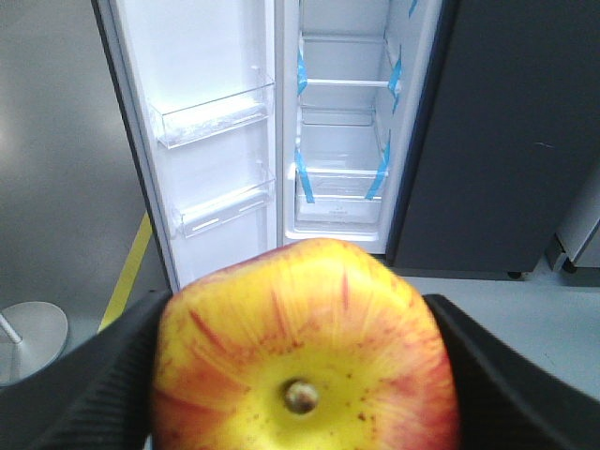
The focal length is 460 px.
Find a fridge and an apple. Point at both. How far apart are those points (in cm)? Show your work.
Fridge: pixel (269, 110), depth ~ 109.6 cm
Apple: pixel (305, 347), depth ~ 9.0 cm
Gap in the image plane ~ 27.4 cm
Depth gap = 109.6 - 9.0 = 100.6 cm
Total distance = sqrt(gap in the image plane**2 + depth gap**2) = sqrt(27.4**2 + 100.6**2) = 104.3 cm
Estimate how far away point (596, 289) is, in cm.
156.2
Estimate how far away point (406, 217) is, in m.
1.416
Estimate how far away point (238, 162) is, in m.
1.188
